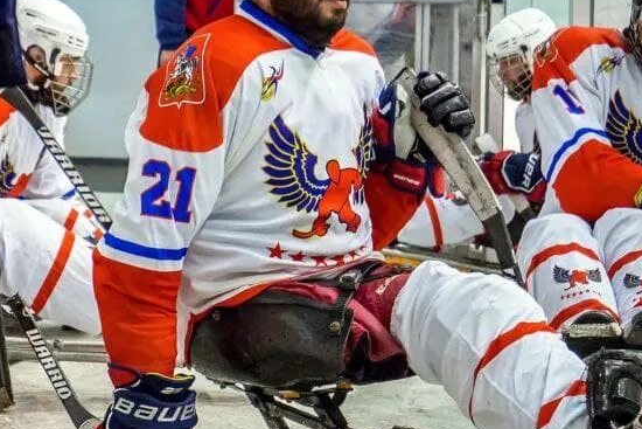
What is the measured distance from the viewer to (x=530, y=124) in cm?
353

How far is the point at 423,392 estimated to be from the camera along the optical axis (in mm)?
3448

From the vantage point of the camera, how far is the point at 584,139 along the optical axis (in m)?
3.01

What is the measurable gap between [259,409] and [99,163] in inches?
400

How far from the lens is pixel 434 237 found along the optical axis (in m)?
3.74

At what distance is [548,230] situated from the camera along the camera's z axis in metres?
2.82

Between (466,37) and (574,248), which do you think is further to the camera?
(466,37)

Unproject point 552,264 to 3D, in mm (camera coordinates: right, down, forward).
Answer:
(461, 99, 2745)

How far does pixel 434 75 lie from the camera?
7.96 feet

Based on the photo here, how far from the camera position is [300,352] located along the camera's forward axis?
7.31ft

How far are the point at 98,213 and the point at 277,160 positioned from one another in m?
0.83

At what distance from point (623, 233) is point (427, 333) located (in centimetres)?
89

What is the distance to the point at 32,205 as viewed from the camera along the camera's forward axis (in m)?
3.30

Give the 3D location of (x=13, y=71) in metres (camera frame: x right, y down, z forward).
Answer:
(-0.26, -0.12, 1.12)

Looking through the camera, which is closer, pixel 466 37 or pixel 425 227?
pixel 425 227

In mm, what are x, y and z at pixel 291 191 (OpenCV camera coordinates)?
(-52, -40, 2328)

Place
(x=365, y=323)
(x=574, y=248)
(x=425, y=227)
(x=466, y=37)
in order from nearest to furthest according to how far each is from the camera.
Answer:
(x=365, y=323) → (x=574, y=248) → (x=425, y=227) → (x=466, y=37)

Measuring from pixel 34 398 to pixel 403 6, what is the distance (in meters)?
2.27

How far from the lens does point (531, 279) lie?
9.19ft

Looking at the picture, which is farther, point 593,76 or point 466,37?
point 466,37

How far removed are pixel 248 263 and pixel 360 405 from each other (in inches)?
40.0

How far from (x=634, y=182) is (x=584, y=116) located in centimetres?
23

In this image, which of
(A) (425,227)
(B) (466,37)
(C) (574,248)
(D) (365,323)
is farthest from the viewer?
(B) (466,37)
